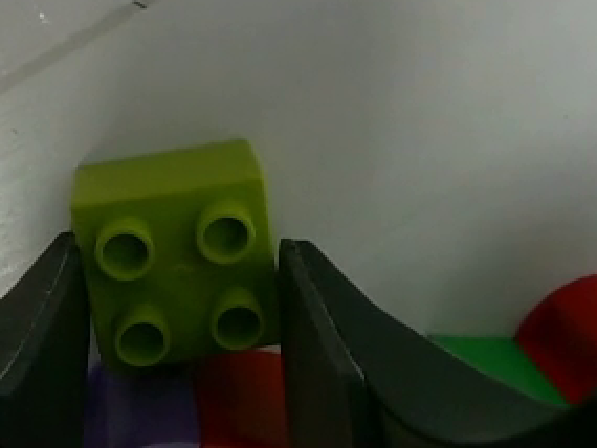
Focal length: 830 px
1. The surface at x=453, y=392 to the surface at x=323, y=26, how far?
a: 76 mm
b: 33 mm
c: 115 mm
d: 50 mm
a
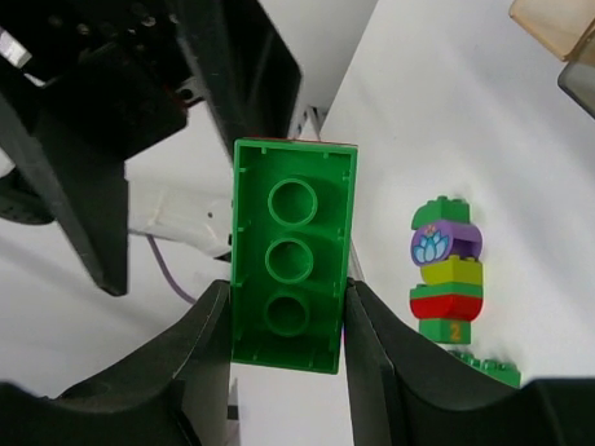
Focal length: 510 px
2. The surface at x=150, y=335 to the surface at x=89, y=168, how far?
a: 644 mm
b: 1224 mm
b
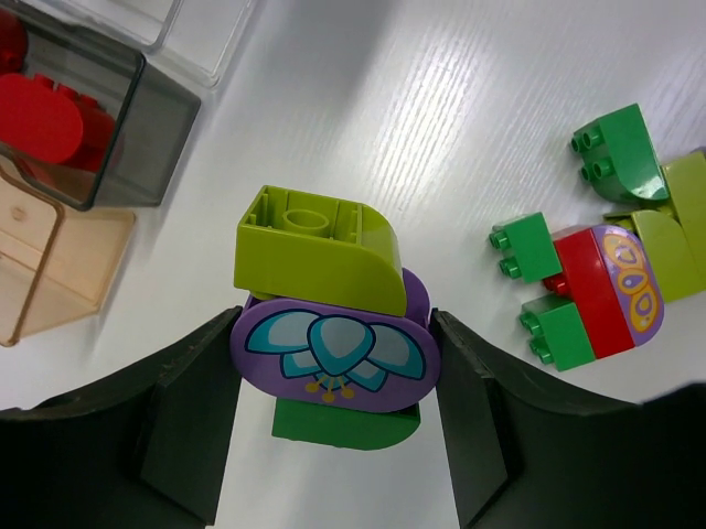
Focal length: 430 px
3. The surface at x=196, y=473 to the surface at x=597, y=270, how far?
a: 194 mm
b: 53 mm
c: 370 mm
d: 102 mm
a
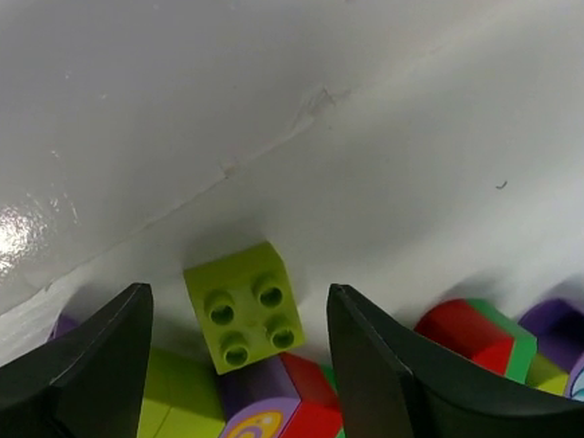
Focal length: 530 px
4. The surface at x=549, y=423 to the surface at x=261, y=257, how far?
a: 229 mm
b: 132 mm
c: 397 mm
b
